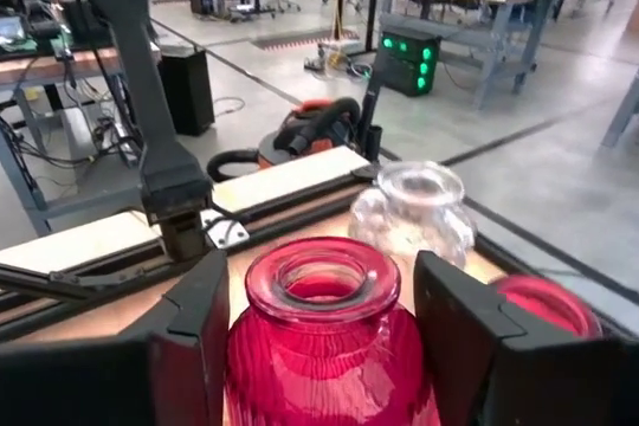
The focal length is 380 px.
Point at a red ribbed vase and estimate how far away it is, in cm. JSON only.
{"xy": [324, 336], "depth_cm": 7.7}
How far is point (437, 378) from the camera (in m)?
0.089
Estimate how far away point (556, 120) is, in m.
2.817
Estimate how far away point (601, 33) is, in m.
4.575
